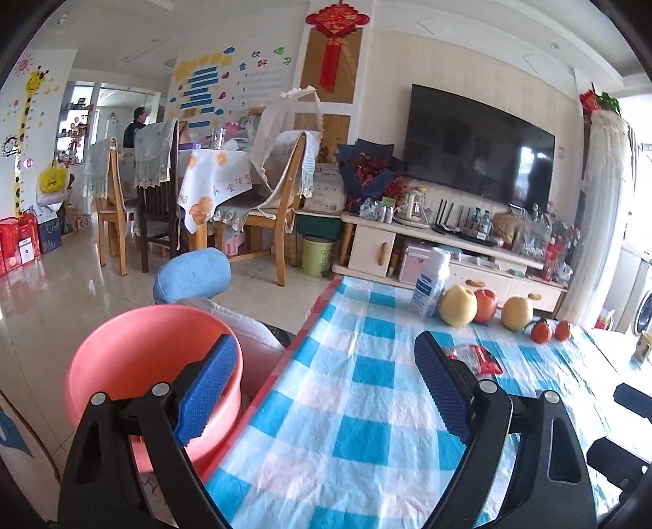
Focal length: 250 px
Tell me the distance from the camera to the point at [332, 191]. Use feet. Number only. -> 5.2
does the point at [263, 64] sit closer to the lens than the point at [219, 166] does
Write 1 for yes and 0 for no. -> 0
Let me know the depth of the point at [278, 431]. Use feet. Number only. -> 0.7
